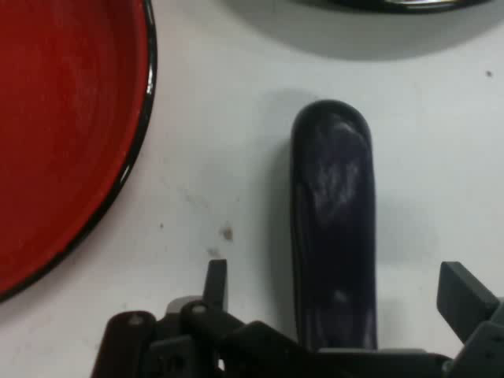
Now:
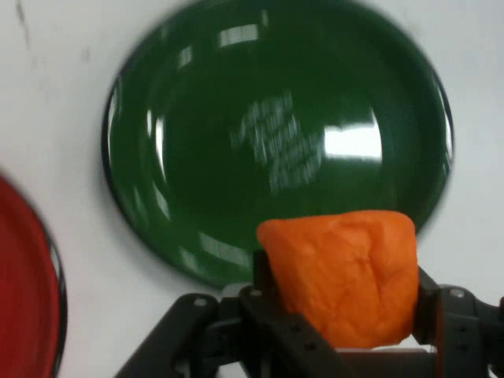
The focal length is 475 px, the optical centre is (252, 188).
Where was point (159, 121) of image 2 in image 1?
out of view
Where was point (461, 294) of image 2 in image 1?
on the gripper
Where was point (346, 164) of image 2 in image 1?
out of view
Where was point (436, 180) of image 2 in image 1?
out of view
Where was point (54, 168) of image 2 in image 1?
out of view
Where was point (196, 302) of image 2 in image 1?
on the gripper
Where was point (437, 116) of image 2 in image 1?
out of view
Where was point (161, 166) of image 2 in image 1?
out of view
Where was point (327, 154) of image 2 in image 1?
out of view
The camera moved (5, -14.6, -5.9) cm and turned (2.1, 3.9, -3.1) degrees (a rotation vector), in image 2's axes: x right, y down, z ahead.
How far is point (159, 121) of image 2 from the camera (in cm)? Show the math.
Same point in image 1: out of view, so can't triangulate
Depth ≈ 33.4 cm
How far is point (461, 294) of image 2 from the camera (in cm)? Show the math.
Same point in image 1: it moves with the camera, so can't triangulate
Depth ≈ 13.5 cm
